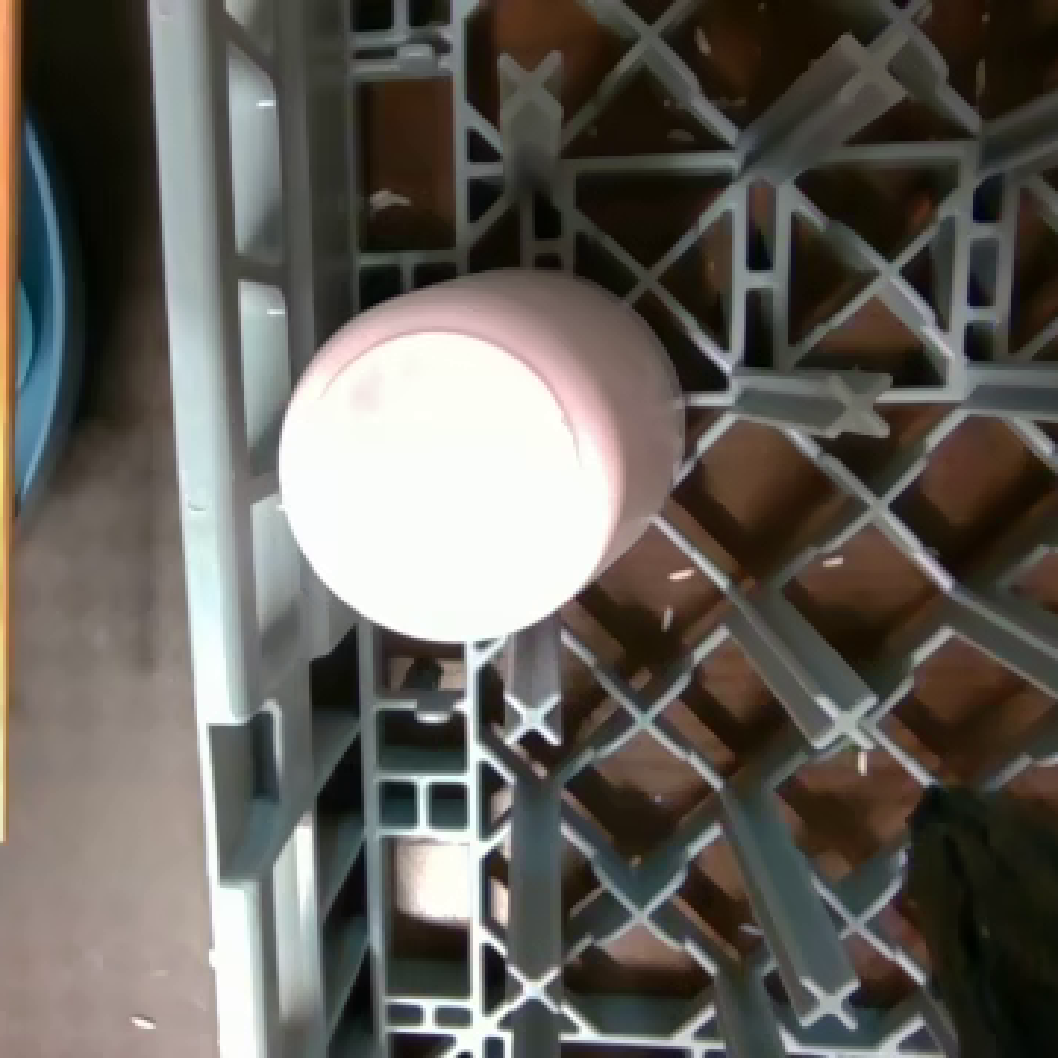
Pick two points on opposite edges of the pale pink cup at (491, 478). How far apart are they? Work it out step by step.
Physical size: about 5.4 cm
Edges: (428, 288), (538, 620)
Size in the image = sqrt((538 - 428)^2 + (620 - 288)^2) = 350 px
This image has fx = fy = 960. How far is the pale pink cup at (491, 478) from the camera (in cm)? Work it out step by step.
Distance = focal length * physical size / size in the image = 960 * 5.4 / 350 = 14.8 cm
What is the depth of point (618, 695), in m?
0.232
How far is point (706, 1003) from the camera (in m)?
0.259
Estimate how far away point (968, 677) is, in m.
0.246
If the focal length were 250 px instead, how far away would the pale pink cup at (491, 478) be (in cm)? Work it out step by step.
Distance = focal length * physical size / size in the image = 250 * 5.4 / 350 = 3.9 cm
